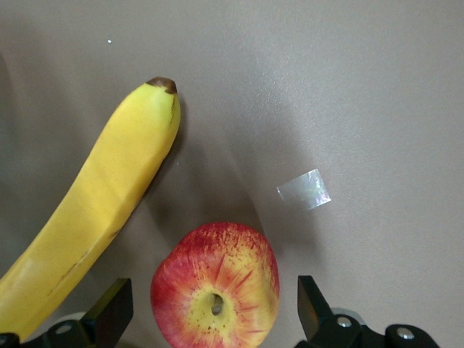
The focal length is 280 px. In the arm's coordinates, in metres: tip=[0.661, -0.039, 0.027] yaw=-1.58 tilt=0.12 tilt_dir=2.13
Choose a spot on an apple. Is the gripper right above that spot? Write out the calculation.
Apple: pixel (214, 289)
Spot straight below the gripper: (216, 283)
Offset right in the image ≈ 0.003 m
Offset up in the image ≈ 0.010 m (measured in the arm's xy plane; from this camera angle, the point appears below the landing spot)
Image right, in the arm's axes = (cos(yaw), sin(yaw)) = (cos(-1.58), sin(-1.58)) = (-0.009, -1.000)
Image up, in the arm's axes = (-sin(yaw), cos(yaw)) = (1.000, -0.009)
Move = offset right · image right + offset up · image up = 0.003 · (-0.009, -1.000) + 0.010 · (1.000, -0.009) = (0.010, -0.003) m
Goal = tip + move = (0.661, -0.039) + (0.010, -0.003) = (0.671, -0.042) m
Length of the move = √(0.010² + (-0.003)²) = 0.010 m
Lined up (within 0.02 m)? 0.010 < 0.02, so yes
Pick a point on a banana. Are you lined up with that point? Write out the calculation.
Banana: pixel (131, 148)
Spot straight below the gripper: (216, 283)
Offset right in the image ≈ -0.046 m
Offset up in the image ≈ 0.080 m
Image right, in the arm's axes = (cos(yaw), sin(yaw)) = (cos(-1.58), sin(-1.58)) = (-0.009, -1.000)
Image up, in the arm's axes = (-sin(yaw), cos(yaw)) = (1.000, -0.009)
Move = offset right · image right + offset up · image up = -0.046 · (-0.009, -1.000) + 0.080 · (1.000, -0.009) = (0.080, 0.045) m
Goal = tip + move = (0.661, -0.039) + (0.080, 0.045) = (0.741, 0.006) m
Length of the move = √(0.080² + 0.045²) = 0.092 m
Lined up (within 0.02 m)? 0.092 ≥ 0.02, so no
